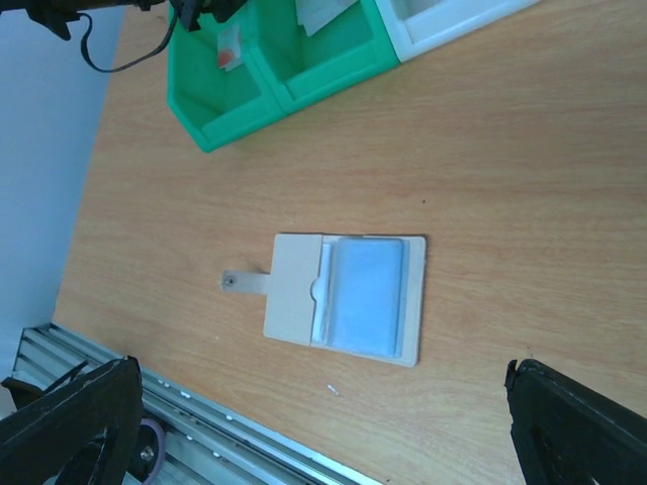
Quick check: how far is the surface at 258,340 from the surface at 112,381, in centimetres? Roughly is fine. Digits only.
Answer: 33
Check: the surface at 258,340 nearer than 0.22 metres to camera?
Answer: Nope
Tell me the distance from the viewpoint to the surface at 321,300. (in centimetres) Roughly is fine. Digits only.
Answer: 37
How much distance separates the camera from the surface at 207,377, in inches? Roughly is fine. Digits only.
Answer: 17
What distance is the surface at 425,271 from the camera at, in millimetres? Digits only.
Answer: 323
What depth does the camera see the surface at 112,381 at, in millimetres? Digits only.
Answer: 83
